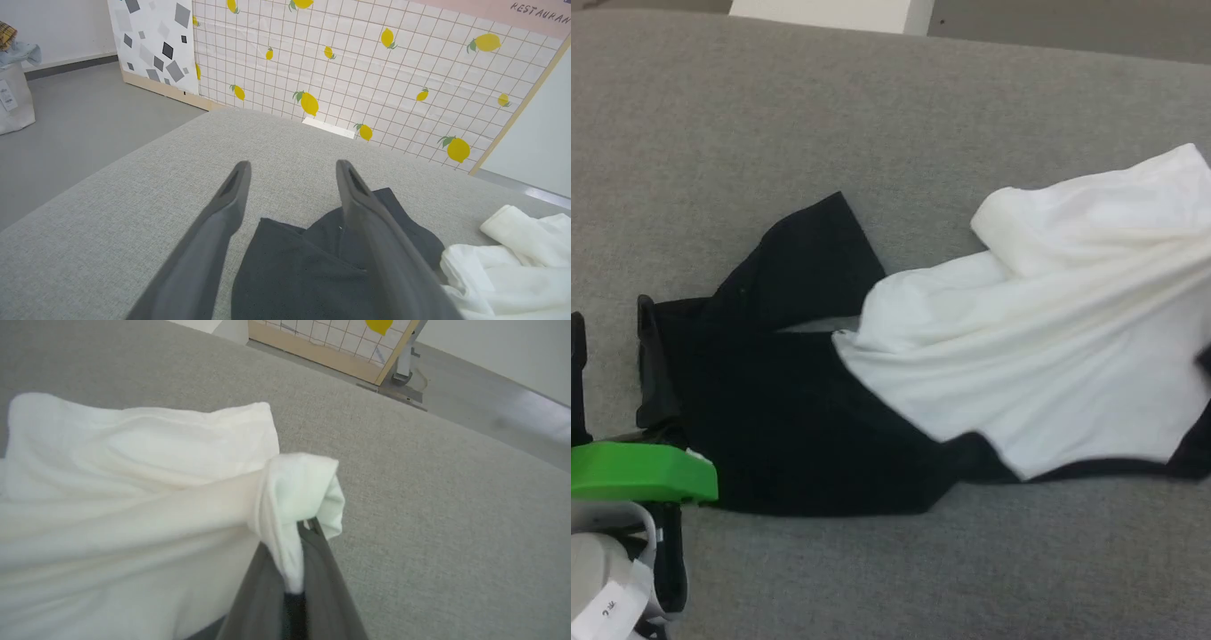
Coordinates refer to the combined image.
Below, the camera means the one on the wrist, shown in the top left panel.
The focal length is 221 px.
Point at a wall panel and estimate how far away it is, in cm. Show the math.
Location: (379, 80)
Endpoints: (197, 19), (517, 107)
Span in pixels = sqrt((517 - 197)^2 + (107 - 19)^2) = 332 px
Actual span ≈ 124.6 cm
Distance = focal length * actual span / span in pixels = 221 * 124.6 / 332 = 82.9 cm
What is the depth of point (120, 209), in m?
0.218
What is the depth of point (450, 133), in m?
0.798
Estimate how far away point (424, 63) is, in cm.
72.8
